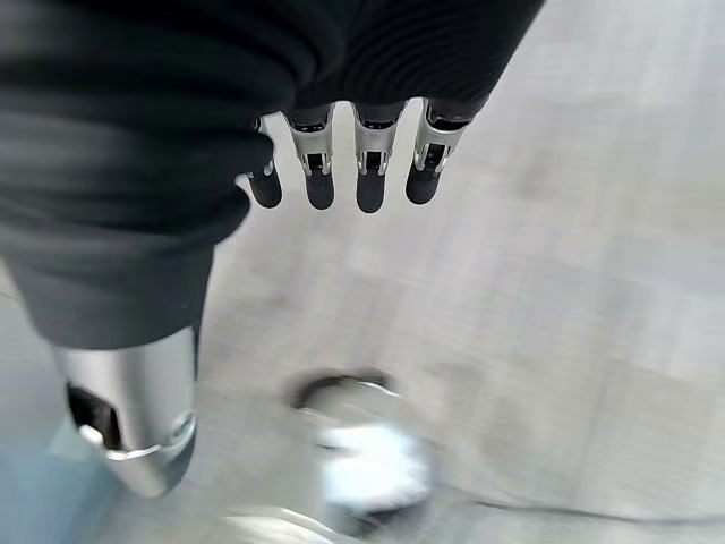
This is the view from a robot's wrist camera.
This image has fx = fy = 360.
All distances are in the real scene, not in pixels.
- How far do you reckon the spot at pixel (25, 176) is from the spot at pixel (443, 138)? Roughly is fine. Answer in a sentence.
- A string stretched from the spot at pixel (25, 176) to the spot at pixel (443, 138) would measure 5 inches.
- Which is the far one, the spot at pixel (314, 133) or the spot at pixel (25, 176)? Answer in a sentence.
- Comparing the spot at pixel (25, 176) and the spot at pixel (314, 133), the more distant object is the spot at pixel (314, 133).
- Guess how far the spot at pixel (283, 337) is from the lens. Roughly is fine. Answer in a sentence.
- The z-distance from the camera to the spot at pixel (283, 337) is 26 inches.
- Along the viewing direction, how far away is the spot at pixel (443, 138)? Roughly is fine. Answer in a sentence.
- The range from the camera to the spot at pixel (443, 138) is 5 inches.
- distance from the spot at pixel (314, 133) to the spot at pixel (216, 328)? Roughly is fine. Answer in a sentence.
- The straight-line distance between the spot at pixel (314, 133) and the spot at pixel (216, 328) is 23 inches.
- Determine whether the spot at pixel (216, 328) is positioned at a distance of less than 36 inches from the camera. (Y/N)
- Y.
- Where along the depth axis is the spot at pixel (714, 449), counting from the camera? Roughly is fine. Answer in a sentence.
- The distance from the camera to the spot at pixel (714, 449) comes out to 21 inches.
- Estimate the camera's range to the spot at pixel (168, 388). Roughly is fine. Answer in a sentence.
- The range from the camera to the spot at pixel (168, 388) is 3 inches.
